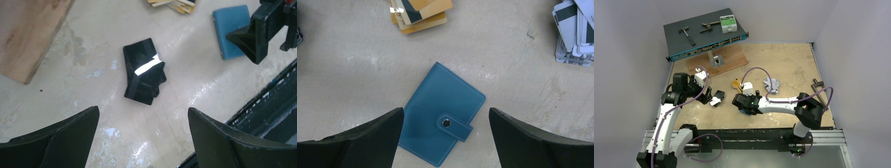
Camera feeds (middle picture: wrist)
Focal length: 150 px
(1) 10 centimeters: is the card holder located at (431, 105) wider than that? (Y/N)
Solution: N
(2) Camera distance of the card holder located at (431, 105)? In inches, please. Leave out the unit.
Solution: 6.9
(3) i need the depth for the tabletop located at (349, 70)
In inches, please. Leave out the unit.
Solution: 7.0
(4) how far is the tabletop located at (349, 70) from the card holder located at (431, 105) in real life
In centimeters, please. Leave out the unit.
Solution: 10.5
